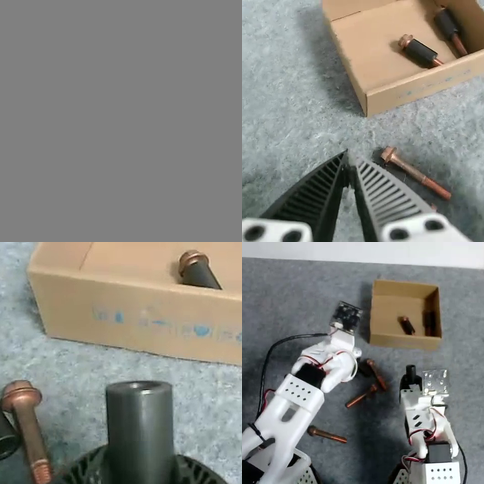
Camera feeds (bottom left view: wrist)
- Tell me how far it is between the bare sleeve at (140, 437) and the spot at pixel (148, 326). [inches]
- 4.6 inches
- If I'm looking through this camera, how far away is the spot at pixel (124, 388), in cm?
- 11.3 centimeters
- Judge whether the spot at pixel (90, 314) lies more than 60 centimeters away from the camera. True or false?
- false
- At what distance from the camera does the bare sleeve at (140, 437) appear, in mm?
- 111 millimeters
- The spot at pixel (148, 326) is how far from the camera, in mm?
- 220 millimeters
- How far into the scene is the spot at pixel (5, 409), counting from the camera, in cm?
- 21.2 centimeters
